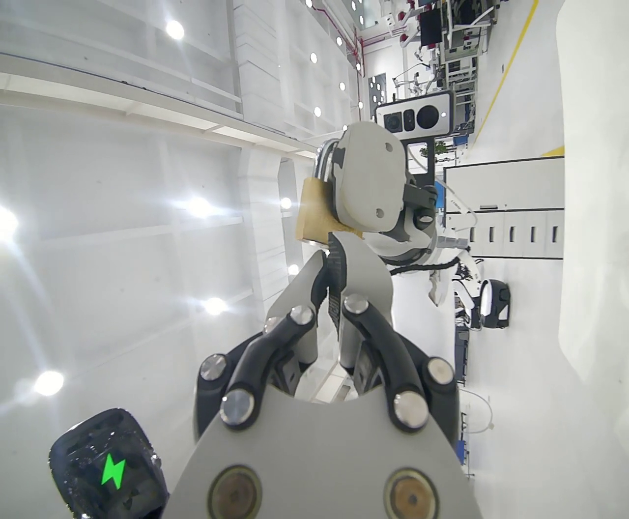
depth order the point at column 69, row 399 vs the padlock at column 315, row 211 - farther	the point at column 69, row 399
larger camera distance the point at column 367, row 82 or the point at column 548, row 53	the point at column 367, row 82
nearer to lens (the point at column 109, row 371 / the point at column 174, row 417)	the point at column 109, row 371
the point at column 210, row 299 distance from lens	3.49 metres
